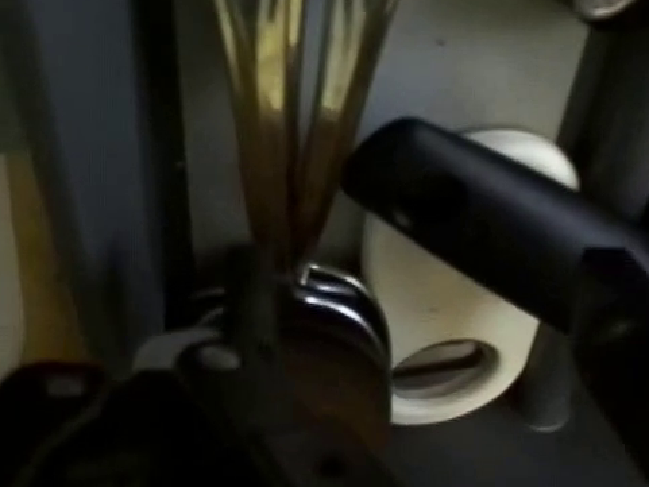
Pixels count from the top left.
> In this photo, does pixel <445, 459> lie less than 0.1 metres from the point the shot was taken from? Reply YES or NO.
NO
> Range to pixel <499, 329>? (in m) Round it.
I'd estimate 0.26 metres.
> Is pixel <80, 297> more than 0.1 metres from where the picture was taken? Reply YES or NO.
YES
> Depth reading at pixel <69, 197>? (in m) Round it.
Pixel <69, 197> sits about 0.15 metres away.
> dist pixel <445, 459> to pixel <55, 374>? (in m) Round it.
My estimate is 0.18 metres.
